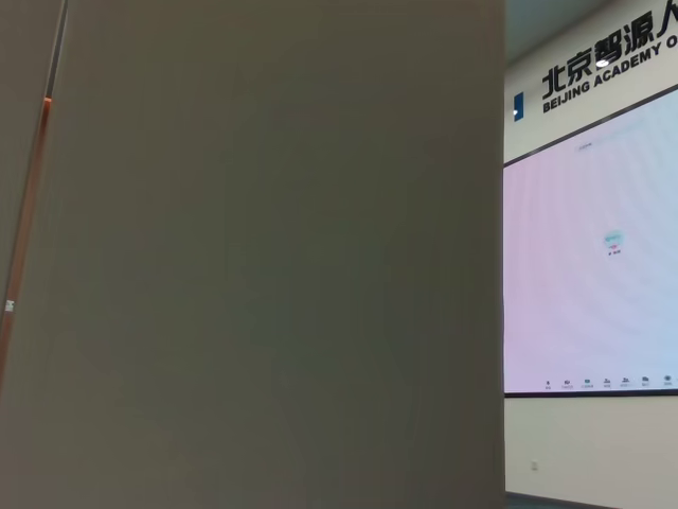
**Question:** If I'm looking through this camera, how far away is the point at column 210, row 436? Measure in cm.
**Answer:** Around 44.7 cm.

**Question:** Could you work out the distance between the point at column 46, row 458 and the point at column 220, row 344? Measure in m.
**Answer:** Approximately 0.129 m.

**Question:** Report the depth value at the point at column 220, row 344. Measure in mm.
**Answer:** Approximately 461 mm.

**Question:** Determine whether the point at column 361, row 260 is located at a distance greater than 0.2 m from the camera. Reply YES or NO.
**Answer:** YES

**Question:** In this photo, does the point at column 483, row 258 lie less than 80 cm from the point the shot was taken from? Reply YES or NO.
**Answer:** YES

